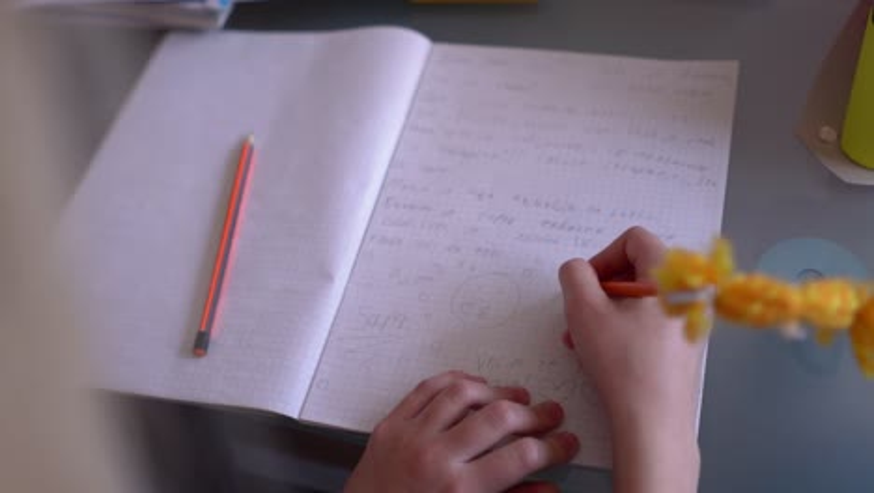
The actual length of the open notebook is close to 406 mm.
The estimated width of the orange pencil at (225, 249) is 7 mm.
Between the open notebook at (383, 213) and the orange pencil at (225, 249), the distance is 101 mm.
